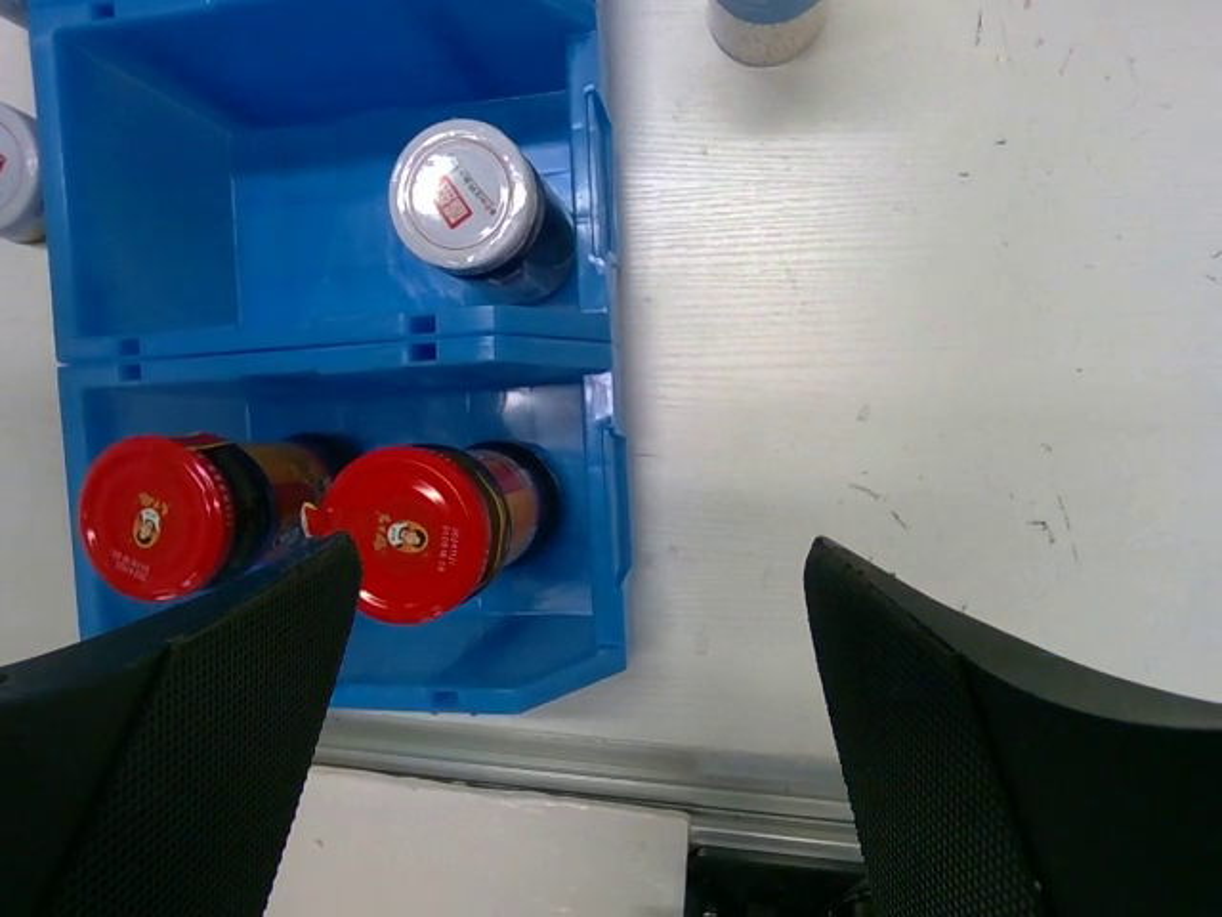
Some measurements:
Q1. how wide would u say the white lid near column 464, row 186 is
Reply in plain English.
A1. roughly 6.4 centimetres

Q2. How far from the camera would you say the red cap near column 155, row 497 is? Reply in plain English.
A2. Approximately 28.9 centimetres.

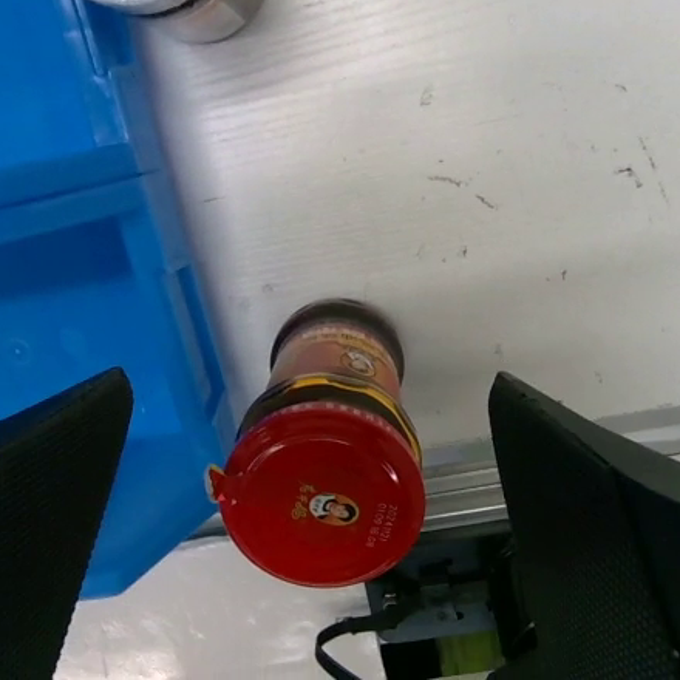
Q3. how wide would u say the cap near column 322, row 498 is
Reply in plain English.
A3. roughly 6.2 centimetres

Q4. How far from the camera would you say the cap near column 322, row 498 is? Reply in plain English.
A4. Approximately 18.6 centimetres.

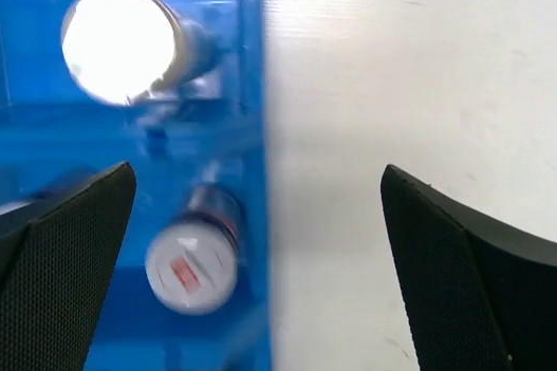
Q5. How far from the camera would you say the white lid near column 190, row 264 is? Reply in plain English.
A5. Approximately 28.6 centimetres.

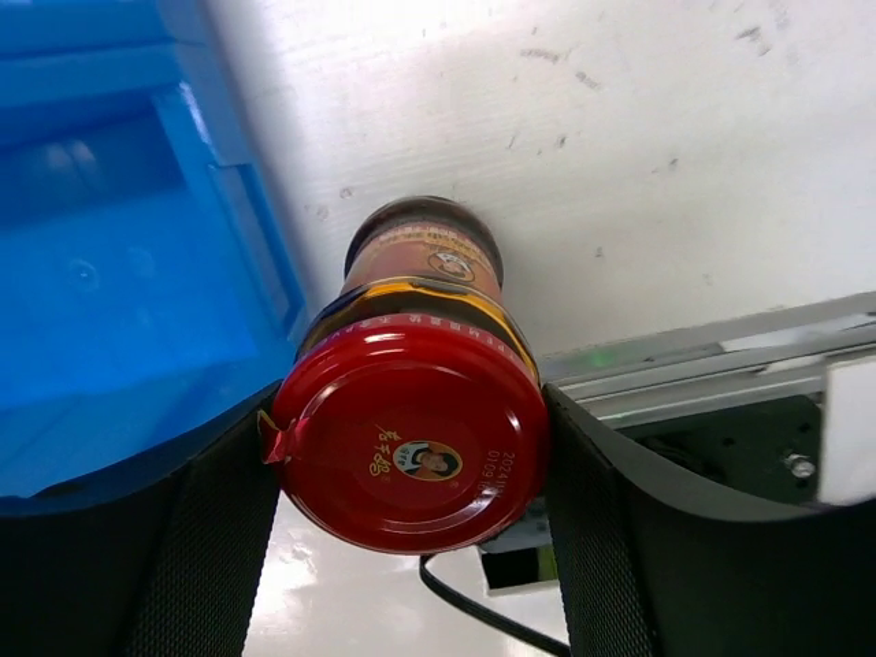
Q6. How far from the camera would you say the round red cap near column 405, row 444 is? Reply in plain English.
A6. Approximately 11.9 centimetres.

